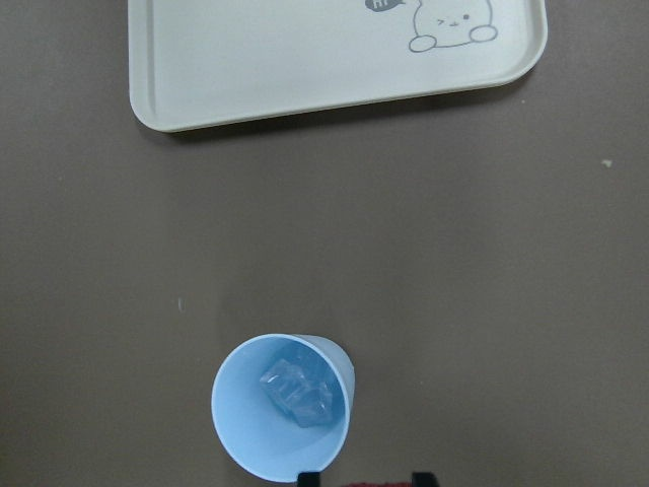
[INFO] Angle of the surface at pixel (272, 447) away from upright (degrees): 7
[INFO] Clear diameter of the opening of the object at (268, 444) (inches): 3
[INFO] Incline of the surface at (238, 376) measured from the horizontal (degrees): 81
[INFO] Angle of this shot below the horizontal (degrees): 76
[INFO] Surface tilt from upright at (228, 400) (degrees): 10
